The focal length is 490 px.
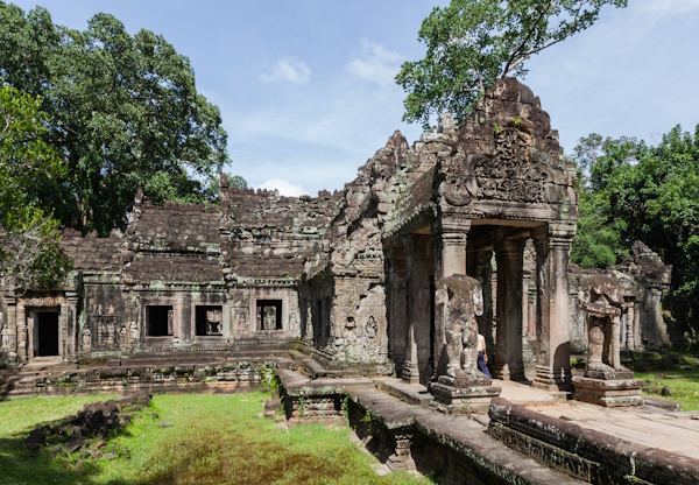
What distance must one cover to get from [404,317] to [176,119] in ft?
72.2

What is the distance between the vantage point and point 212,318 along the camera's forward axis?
25438 millimetres

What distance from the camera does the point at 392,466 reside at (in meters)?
7.00

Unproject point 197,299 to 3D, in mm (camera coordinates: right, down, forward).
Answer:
(-5191, 1929, 16594)

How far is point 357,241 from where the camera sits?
11125 millimetres

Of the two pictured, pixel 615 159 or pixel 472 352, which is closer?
pixel 472 352

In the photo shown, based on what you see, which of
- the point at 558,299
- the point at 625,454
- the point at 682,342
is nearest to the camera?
the point at 625,454

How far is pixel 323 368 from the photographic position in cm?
1109

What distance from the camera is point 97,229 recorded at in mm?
28406

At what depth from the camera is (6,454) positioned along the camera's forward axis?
8.15 m

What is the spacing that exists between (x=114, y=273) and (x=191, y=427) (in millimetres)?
8095

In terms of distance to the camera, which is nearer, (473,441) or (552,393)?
(473,441)

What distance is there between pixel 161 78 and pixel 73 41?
485cm

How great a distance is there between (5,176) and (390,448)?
29.7ft

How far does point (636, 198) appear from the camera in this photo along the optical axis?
25.1 metres

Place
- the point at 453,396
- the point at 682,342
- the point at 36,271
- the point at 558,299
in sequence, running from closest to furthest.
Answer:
1. the point at 453,396
2. the point at 558,299
3. the point at 36,271
4. the point at 682,342

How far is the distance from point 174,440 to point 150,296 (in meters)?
7.91

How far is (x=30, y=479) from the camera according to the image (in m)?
6.90

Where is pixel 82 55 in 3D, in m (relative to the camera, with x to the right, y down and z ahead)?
(-13.35, -9.34, 24.27)

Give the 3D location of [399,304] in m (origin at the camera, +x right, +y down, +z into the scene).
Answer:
(1.08, 1.36, 10.58)

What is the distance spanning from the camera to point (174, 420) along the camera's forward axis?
428 inches

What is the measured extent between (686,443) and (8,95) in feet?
42.1

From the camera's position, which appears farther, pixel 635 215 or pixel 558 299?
pixel 635 215
